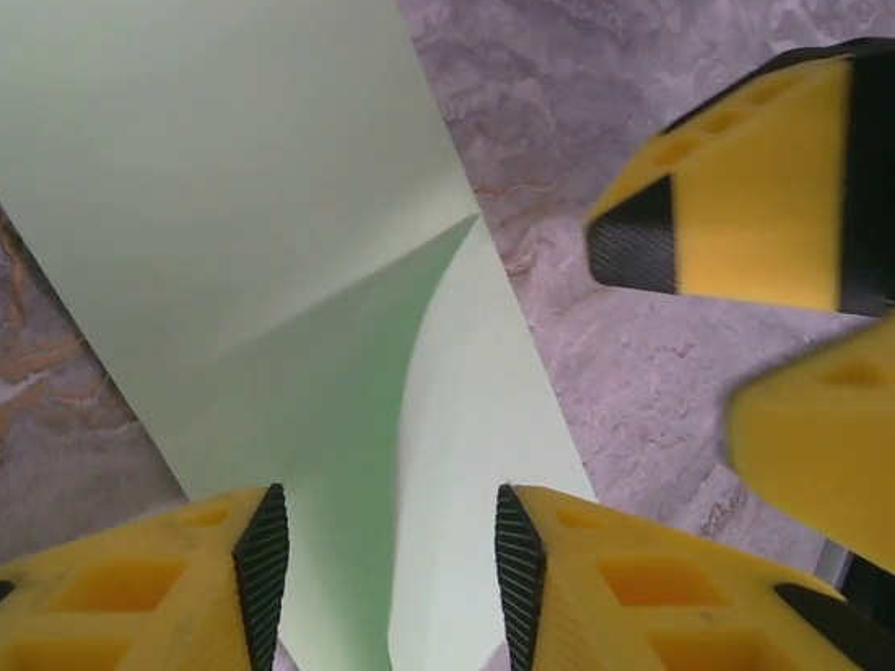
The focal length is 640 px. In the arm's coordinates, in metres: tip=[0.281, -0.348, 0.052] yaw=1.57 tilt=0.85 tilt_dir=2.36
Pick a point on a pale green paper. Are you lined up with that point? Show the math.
Pale green paper: pixel (176, 77)
Spot straight below the gripper: (272, 482)
Error right in the picture ≈ -0.023 m
Error up in the picture ≈ 0.073 m
Picture right, in the arm's axes = (cos(yaw), sin(yaw)) = (cos(1.57), sin(1.57)) = (0.001, 1.000)
Picture up, in the arm's axes = (-sin(yaw), cos(yaw)) = (-1.000, 0.001)
Move = error right * picture right + error up * picture up = -0.023 * (0.001, 1.000) + 0.073 * (-1.000, 0.001) = (-0.073, -0.023) m
Target = tip + move = (0.281, -0.348) + (-0.073, -0.023) = (0.208, -0.371) m
Distance to move = sqrt((-0.073)^2 + (-0.023)^2) = 0.077 m
Lined up (within 0.02 m)? 0.077 >= 0.02, so no
